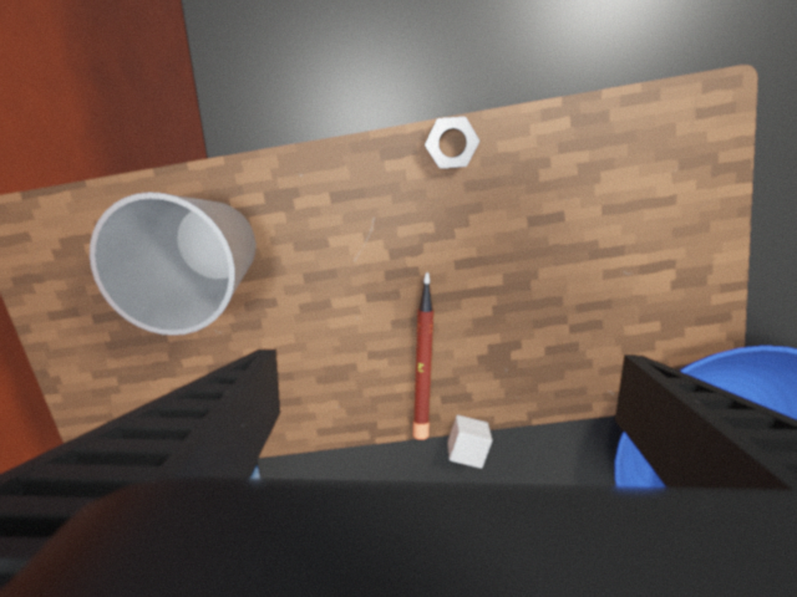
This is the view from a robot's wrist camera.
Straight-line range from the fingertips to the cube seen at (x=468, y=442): 29.5 centimetres.
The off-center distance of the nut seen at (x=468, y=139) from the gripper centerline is 3.1 centimetres right.
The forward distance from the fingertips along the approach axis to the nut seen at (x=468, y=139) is 24.3 centimetres.
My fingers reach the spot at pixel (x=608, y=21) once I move 12.4 centimetres right, 14.6 centimetres up and 25.7 centimetres forward.
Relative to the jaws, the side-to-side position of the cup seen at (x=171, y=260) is 19.2 centimetres left.
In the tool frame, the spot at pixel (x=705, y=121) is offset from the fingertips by 19.9 centimetres right, 8.2 centimetres up and 25.7 centimetres forward.
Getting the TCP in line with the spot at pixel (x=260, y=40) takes 11.4 centimetres left and 13.7 centimetres up.
